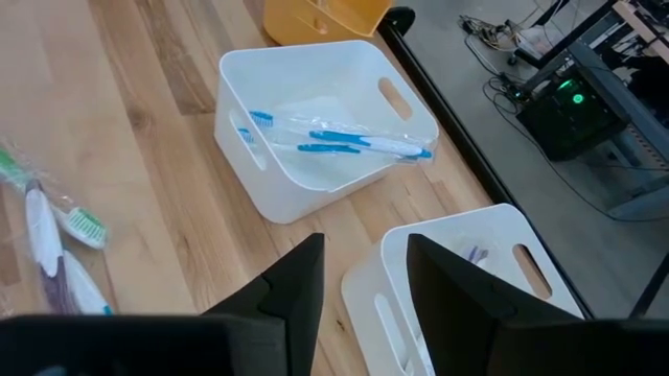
[INFO] the toothbrush at (43, 230) sideways correction: 19.8 centimeters left
[INFO] the toothbrush at (43, 230) forward distance from tips along the gripper's axis: 9.7 centimeters
